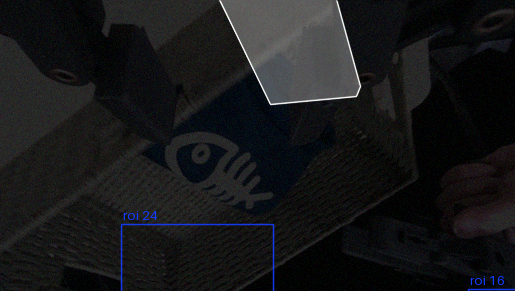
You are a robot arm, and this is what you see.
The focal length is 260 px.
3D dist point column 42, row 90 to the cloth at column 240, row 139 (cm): 18.9
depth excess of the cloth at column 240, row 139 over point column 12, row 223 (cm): 9.3
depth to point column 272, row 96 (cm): 26.3
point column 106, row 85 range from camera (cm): 6.3
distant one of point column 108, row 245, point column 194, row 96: point column 108, row 245
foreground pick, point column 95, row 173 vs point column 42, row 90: point column 95, row 173
